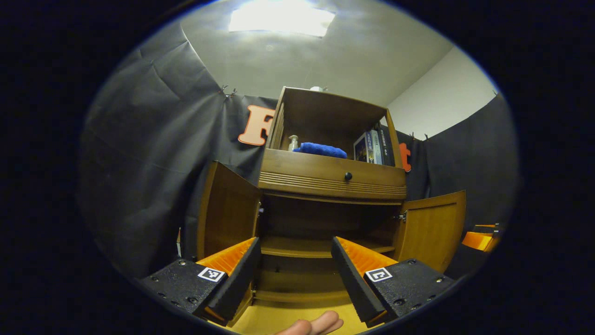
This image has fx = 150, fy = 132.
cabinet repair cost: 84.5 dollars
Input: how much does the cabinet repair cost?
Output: the cabinet repair costs 84.5 dollars.
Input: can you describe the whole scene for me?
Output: a wooden cabinet stands in a room with black sheeting hung on the walls, and its shelf holds a blue cloth-like item and some books. two orange and black gripper jaws reach in from the bottom, with a few human fingertips showing between them. a bright light panel is on the ceiling.
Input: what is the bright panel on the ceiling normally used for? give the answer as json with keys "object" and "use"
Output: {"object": "ceiling light", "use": "lighting up the room"}
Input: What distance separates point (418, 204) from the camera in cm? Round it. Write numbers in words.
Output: thirty-eight centimetres
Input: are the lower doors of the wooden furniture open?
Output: yes, they're open
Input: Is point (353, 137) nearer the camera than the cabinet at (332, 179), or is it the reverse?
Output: the cabinet at (332, 179)
